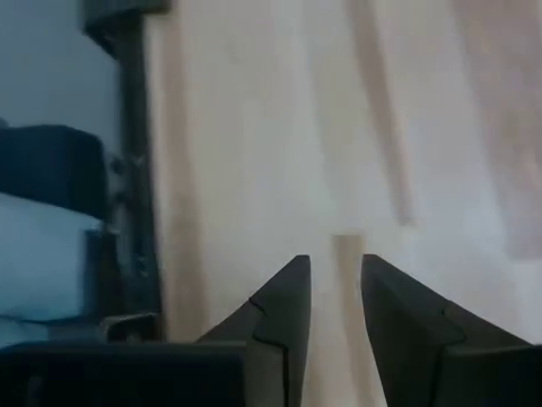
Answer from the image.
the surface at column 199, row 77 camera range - 0.224 meters.
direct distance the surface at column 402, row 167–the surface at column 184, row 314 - 0.141 meters.
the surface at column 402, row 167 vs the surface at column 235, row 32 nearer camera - The surface at column 402, row 167.
